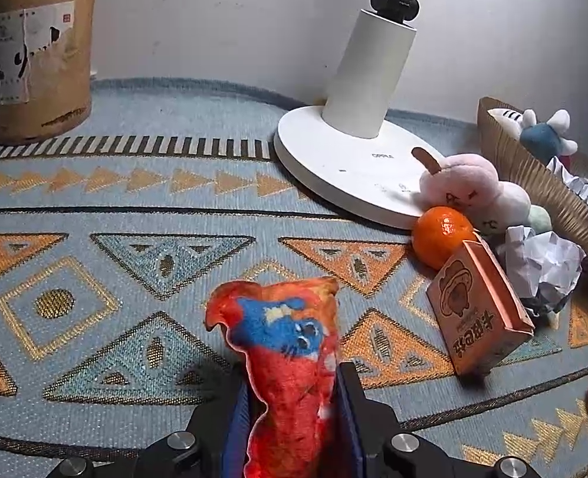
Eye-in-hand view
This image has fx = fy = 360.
Prompt: Of the surface at [15, 329] and the surface at [134, 231], which sits deeper in the scene?
Response: The surface at [134, 231].

Prompt: What depth would a depth sensor at the camera report for the surface at [358, 166]?
Response: 0.248 meters.

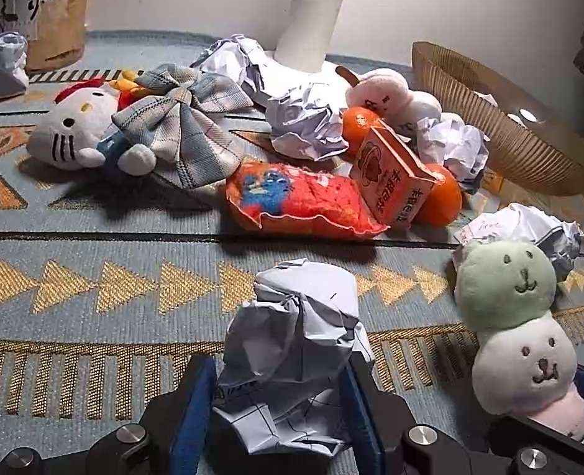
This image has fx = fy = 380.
Prompt: Of the surface at [404, 104] and the surface at [428, 310], which sits deeper in the scene?
Response: The surface at [404, 104].

Prompt: What depth would a depth sensor at the camera report for the surface at [460, 221]?
Response: 0.266 meters.

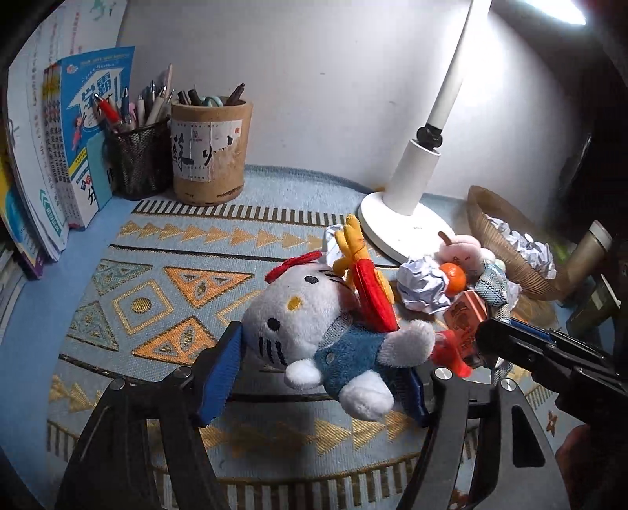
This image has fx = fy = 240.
Prompt: Of the surface at [311, 230] and the surface at [473, 172], which sits deeper in the scene?
Response: The surface at [473, 172].

Prompt: What depth would a depth sensor at the camera report for the surface at [123, 165]?
Response: 0.227 meters.

